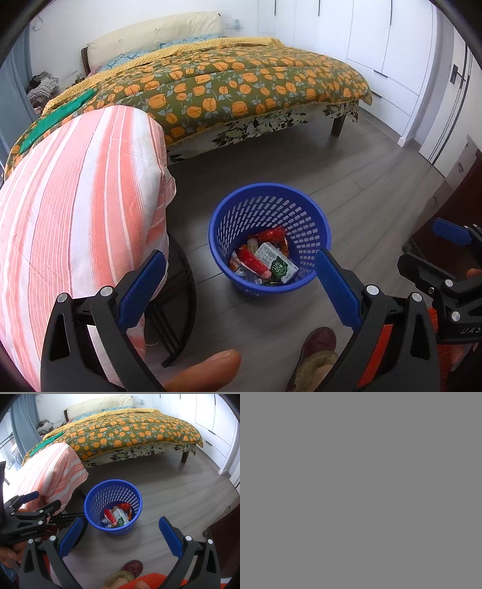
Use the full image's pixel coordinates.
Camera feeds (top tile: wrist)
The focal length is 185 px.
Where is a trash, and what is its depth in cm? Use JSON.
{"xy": [265, 260], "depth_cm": 48.5}
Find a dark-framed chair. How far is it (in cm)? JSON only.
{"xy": [177, 301], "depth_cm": 49.9}
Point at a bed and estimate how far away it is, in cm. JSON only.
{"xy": [241, 85], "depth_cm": 49.4}
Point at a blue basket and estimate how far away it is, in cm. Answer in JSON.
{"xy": [312, 217], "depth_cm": 41.7}
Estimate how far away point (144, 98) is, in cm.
41.0
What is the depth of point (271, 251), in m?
0.483
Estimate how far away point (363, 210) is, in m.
0.704
